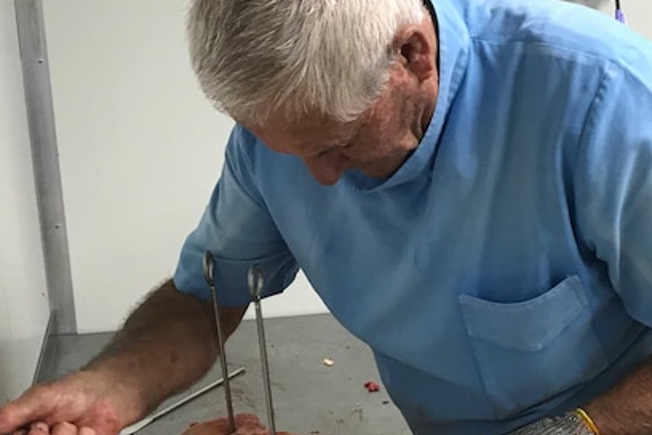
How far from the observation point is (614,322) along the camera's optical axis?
1108 mm

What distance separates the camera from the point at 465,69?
3.44ft

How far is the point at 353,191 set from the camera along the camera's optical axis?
3.67 ft

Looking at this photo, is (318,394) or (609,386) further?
(318,394)

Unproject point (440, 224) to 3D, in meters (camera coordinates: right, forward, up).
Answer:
(0.12, 1.07, -0.01)

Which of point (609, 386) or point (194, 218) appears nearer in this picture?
point (609, 386)

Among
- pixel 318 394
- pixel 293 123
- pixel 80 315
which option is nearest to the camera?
pixel 293 123

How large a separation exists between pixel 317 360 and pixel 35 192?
55cm

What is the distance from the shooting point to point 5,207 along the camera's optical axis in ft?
4.58

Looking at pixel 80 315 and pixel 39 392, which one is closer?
pixel 39 392

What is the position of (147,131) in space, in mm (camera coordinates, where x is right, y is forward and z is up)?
(-320, 1913, 155)

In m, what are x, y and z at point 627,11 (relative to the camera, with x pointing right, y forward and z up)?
(0.59, 2.01, 0.40)

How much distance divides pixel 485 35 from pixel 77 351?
1.10 m

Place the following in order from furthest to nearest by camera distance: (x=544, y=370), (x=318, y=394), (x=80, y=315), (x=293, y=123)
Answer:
(x=80, y=315), (x=318, y=394), (x=544, y=370), (x=293, y=123)

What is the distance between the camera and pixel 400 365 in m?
1.23

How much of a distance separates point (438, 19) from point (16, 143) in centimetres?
79

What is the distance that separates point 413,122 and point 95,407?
1.52 feet

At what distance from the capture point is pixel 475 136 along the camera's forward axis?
1.05 m

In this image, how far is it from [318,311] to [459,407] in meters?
0.88

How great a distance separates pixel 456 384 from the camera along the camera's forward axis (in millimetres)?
1164

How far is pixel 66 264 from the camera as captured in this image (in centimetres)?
193

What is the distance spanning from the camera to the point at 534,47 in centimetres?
103

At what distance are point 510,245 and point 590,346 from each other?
5.8 inches
